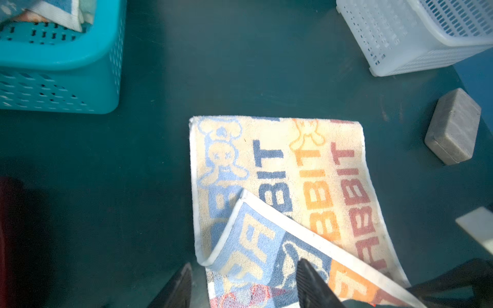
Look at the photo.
The lettered towel near (295, 161) doesn't move. Which way, right or left, does the white basket near (411, 35) need to travel in the image to reach it? Answer: left
Against the lettered towel near (295, 161), is the grey block near (440, 138) positioned right or left in this shot? Answer: right
Which way in the image, up or down, should the robot move the white basket near (411, 35) to put it at the lettered towel near (295, 161)? Answer: down
To head to the white basket near (411, 35), should the grey block near (440, 138) move down or up in the image? Answer: up
Advancing 300 millimetres: do the gripper fingertips pass the lettered towel near (295, 161)? Answer: yes
